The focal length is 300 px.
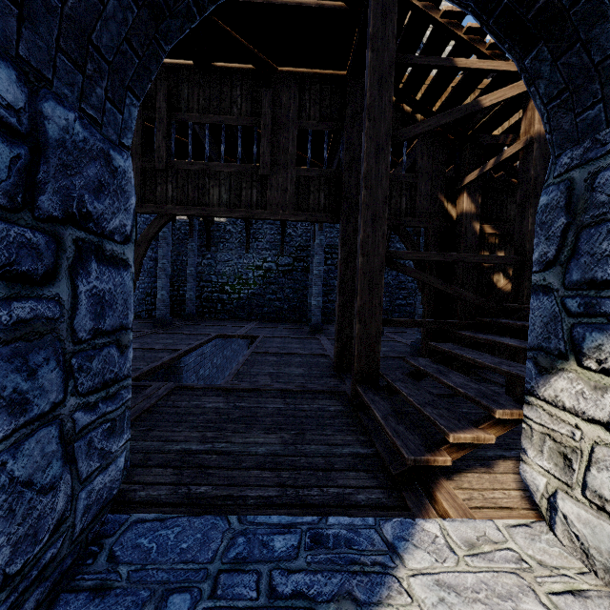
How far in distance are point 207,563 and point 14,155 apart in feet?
6.91

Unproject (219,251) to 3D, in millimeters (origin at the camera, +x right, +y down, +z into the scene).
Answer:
(-4973, -3140, 17781)

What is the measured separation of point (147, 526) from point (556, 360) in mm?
2782

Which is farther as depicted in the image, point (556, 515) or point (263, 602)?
point (556, 515)

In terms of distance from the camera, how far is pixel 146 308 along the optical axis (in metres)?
16.2

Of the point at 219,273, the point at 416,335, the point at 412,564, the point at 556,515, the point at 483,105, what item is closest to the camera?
the point at 412,564

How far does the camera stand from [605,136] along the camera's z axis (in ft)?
5.57

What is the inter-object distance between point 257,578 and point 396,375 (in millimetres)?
2885

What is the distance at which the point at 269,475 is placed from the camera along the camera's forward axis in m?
2.55

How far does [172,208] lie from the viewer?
6008mm

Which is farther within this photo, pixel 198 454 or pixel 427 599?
pixel 198 454

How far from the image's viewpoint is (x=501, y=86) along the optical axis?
467 centimetres

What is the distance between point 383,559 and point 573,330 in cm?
175

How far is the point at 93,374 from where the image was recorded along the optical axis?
5.51 ft

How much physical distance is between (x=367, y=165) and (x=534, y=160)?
230cm

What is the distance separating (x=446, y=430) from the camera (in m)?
2.37

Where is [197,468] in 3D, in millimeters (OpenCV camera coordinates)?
(-915, 1394, 2602)

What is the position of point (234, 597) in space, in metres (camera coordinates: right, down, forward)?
(-0.34, 1.41, 1.47)

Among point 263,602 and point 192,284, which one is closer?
point 263,602

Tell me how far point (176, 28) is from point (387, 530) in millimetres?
3423

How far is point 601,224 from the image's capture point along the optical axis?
1.70 m

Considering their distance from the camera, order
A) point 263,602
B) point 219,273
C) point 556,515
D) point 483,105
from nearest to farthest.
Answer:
point 263,602
point 556,515
point 483,105
point 219,273

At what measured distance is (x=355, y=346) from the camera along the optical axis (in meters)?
4.13
